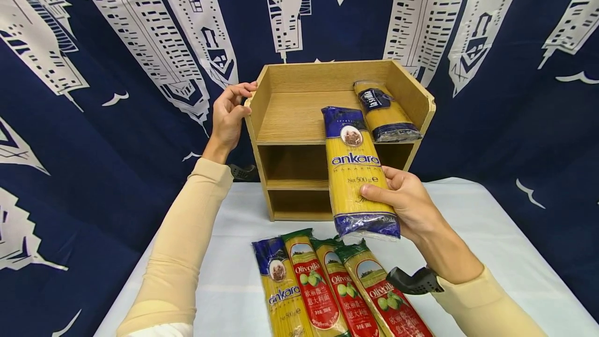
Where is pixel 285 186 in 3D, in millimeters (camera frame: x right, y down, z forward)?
(-20, 48, 550)

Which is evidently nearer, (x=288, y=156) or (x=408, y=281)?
(x=408, y=281)

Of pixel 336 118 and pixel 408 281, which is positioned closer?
pixel 408 281

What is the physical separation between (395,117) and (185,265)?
442 mm

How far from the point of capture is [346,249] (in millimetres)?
553

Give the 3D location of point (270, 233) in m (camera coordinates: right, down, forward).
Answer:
(-0.062, 0.196, 0.605)

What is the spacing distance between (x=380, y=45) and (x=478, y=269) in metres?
0.525

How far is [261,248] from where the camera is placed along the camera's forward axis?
1.874 feet

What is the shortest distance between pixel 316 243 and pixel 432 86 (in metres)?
0.523

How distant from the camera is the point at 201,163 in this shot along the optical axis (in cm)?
38.1

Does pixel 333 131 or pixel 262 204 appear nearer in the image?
pixel 333 131

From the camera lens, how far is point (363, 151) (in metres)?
0.365

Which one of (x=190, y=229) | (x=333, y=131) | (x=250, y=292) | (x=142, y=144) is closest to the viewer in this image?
(x=190, y=229)

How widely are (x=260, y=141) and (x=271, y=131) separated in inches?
1.51

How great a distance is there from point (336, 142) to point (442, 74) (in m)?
0.356

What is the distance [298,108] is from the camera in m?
0.533

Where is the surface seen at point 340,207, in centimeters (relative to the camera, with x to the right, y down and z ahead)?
(6.5, 5.8, 30.5)

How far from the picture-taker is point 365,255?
53.5cm

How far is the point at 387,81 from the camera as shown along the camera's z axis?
558 mm

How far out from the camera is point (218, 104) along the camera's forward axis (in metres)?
0.405

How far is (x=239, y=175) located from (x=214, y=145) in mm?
76

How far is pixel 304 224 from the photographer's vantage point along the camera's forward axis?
0.626 metres

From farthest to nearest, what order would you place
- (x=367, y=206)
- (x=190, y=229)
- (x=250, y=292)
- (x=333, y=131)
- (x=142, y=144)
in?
(x=142, y=144)
(x=250, y=292)
(x=333, y=131)
(x=190, y=229)
(x=367, y=206)
